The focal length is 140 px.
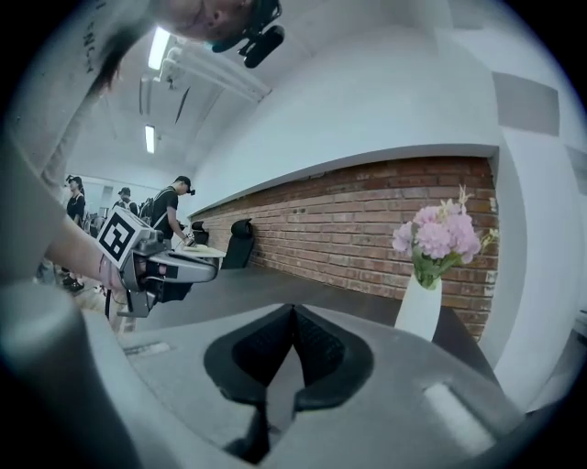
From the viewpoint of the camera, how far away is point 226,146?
1979 mm

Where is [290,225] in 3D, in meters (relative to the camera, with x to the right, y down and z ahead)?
(-0.028, -0.066, 1.016)

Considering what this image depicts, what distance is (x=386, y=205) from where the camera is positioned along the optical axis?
1.996 ft

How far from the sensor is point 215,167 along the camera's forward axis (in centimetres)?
217.5

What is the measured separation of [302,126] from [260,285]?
109.1 centimetres

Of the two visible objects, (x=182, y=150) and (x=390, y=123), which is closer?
(x=390, y=123)

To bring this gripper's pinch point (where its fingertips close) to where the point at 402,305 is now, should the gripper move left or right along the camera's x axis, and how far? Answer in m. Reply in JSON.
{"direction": "right", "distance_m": 0.204}

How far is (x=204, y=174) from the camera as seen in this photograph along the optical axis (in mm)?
2695

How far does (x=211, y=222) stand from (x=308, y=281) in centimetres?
225.0

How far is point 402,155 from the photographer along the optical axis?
50.1 centimetres

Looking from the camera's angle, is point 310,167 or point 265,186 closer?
point 310,167

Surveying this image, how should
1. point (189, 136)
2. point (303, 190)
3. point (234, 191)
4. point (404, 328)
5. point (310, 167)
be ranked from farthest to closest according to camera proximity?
1. point (189, 136)
2. point (234, 191)
3. point (303, 190)
4. point (310, 167)
5. point (404, 328)

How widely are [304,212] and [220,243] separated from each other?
1.526 m

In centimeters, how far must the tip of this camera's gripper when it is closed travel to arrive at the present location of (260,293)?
51.6

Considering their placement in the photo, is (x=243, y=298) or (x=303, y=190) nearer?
(x=243, y=298)

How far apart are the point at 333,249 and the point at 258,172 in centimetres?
92.6

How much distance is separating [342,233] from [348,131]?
0.574 m

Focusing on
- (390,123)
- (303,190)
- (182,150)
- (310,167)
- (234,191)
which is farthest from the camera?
(182,150)

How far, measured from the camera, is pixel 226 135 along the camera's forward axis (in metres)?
2.141

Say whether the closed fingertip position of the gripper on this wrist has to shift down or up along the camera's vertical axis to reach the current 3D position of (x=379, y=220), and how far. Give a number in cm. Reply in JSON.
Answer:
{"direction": "up", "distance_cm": 12.5}

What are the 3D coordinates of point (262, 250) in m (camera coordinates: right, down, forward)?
(-0.278, 0.140, 1.204)

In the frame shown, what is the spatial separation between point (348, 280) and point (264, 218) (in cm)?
87.3

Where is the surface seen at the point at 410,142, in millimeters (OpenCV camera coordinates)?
(503, -401, 426)

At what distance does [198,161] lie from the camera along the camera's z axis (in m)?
3.428

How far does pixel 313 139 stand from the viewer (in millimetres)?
785

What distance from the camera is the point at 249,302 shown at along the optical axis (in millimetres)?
463

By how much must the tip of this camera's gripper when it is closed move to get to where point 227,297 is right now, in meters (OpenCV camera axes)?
(-0.254, 0.191, 0.375)
